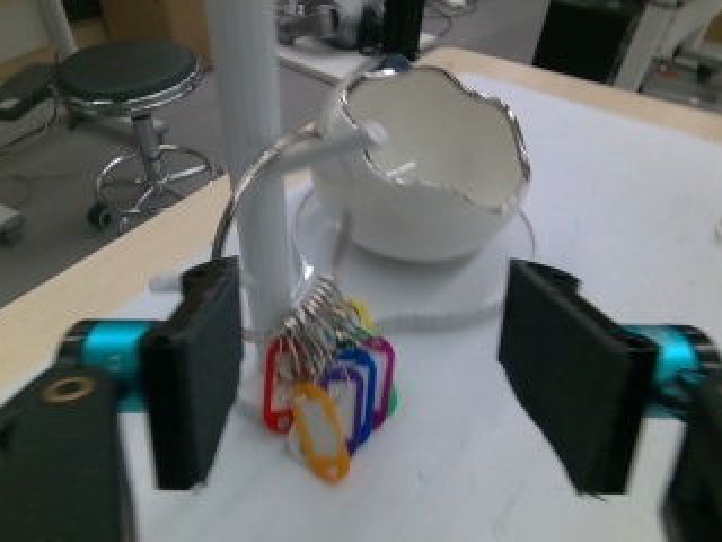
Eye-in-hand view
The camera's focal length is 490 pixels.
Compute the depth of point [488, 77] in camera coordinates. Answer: That's 22.9 in.
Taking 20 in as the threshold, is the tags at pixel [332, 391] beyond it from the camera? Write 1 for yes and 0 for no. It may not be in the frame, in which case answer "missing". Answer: 0
